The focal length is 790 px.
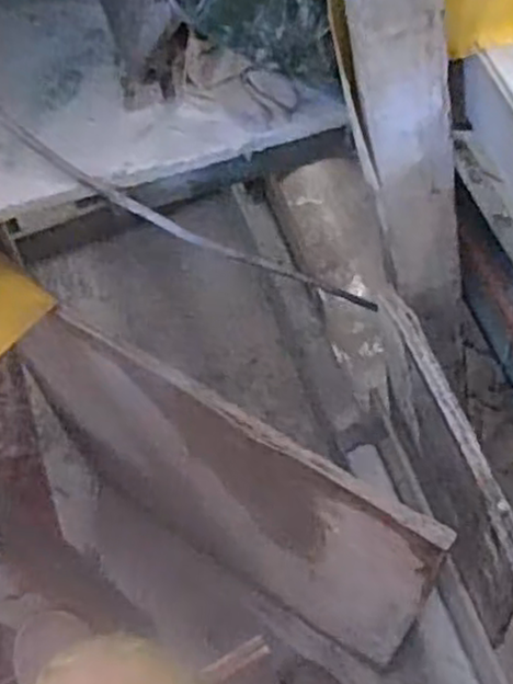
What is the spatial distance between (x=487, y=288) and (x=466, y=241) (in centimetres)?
5.6

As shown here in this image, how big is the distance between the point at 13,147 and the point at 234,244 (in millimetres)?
648

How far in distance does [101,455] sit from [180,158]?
1.854 ft

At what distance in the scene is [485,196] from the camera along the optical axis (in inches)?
33.70

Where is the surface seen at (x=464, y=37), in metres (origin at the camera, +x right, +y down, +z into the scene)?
(0.174, -0.250, 0.685)

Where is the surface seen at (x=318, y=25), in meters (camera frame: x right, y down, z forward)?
(0.048, -0.239, 0.637)

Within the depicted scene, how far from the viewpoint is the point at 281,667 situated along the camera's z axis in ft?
3.552

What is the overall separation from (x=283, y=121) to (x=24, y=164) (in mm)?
232

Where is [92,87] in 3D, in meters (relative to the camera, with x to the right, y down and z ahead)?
(-0.156, -0.240, 0.799)

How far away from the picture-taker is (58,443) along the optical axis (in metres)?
1.380

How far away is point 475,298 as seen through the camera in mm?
868

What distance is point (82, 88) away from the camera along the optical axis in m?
0.798

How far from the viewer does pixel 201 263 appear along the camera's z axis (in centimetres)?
147.9

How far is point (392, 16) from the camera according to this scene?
612mm

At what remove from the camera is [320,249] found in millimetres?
1553

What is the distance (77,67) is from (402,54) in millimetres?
335

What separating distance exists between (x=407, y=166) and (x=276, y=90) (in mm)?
131

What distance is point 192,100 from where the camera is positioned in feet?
2.443
